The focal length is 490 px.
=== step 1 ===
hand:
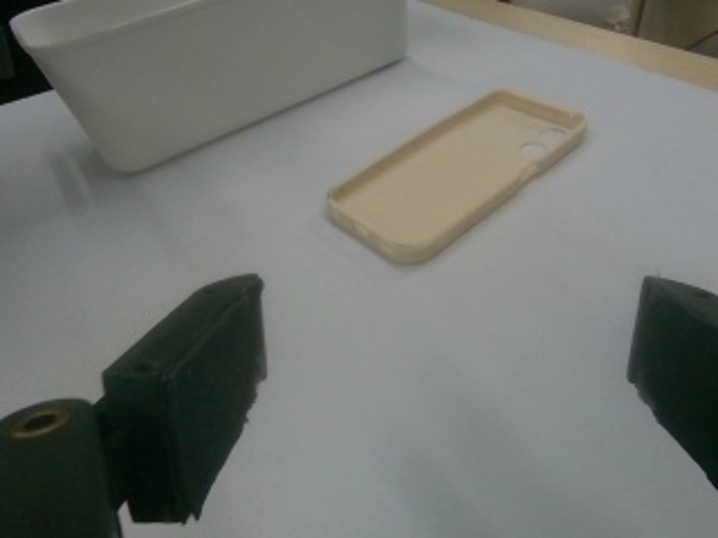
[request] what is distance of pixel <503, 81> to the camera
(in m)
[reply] 0.375 metres.
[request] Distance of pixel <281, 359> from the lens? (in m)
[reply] 0.228 metres.
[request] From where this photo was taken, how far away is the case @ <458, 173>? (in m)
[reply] 0.301 metres.
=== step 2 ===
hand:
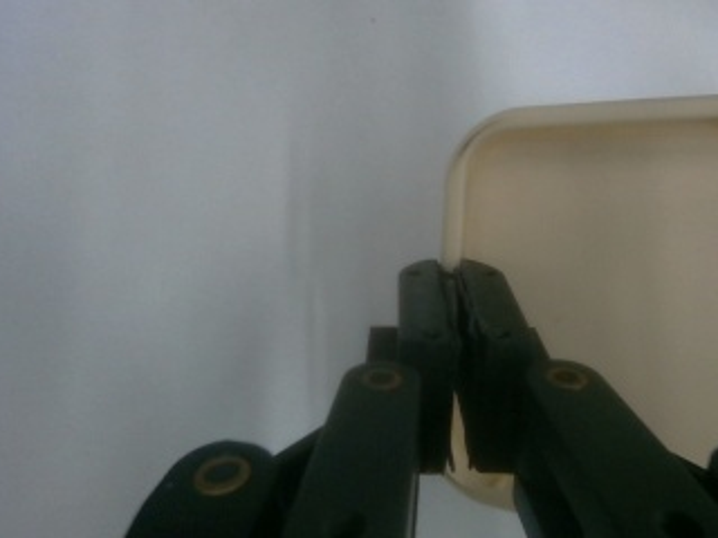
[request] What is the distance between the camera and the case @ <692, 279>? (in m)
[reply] 0.120 metres.
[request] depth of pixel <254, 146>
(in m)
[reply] 0.156 metres.
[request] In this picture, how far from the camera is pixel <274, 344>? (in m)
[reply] 0.148 metres.
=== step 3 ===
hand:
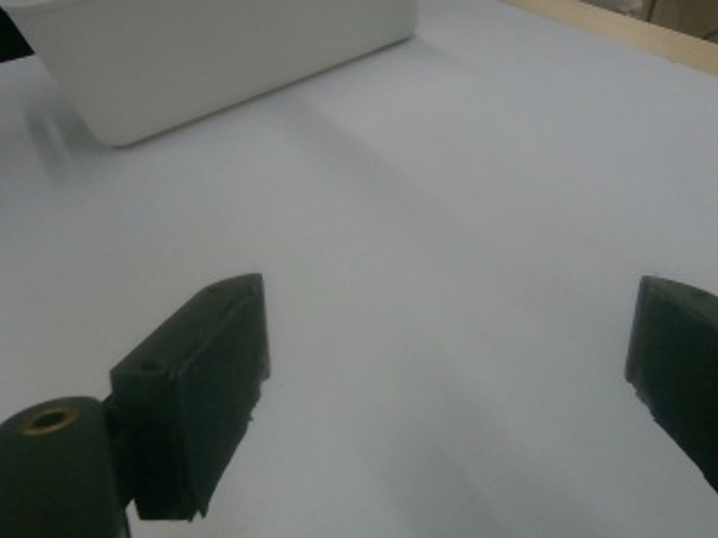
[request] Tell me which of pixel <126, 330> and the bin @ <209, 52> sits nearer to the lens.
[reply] Pixel <126, 330>.
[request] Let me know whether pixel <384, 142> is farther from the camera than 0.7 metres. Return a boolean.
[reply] False
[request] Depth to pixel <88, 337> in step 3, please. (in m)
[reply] 0.233 metres.
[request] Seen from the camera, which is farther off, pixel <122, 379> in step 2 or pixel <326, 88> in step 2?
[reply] Pixel <326, 88> in step 2.
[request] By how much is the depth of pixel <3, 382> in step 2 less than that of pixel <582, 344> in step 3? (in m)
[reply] 0.067 metres.
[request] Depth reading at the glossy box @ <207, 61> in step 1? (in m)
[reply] 0.338 metres.
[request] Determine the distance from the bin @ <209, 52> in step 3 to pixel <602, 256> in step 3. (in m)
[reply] 0.270 metres.
